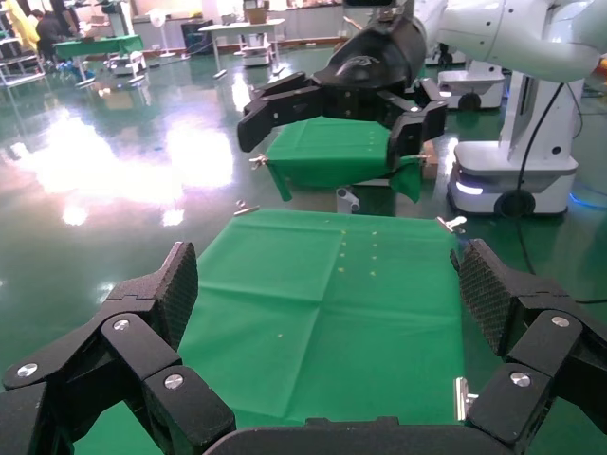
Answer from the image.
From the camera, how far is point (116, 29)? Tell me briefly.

The camera's distance to point (116, 29) comes out to 541 cm.

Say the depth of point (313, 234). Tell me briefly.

The camera's distance to point (313, 234) comes out to 102 cm.

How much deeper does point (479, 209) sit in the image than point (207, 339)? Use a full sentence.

Point (479, 209) sits deeper in the scene than point (207, 339), by 130 cm.

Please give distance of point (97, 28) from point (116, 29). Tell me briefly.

Point (97, 28) and point (116, 29) sit about 30 cm from each other.

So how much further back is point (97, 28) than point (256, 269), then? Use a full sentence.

The depth of point (97, 28) exceeds that of point (256, 269) by 456 cm.

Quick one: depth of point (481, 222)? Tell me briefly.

The range from the camera to point (481, 222) is 200 cm.

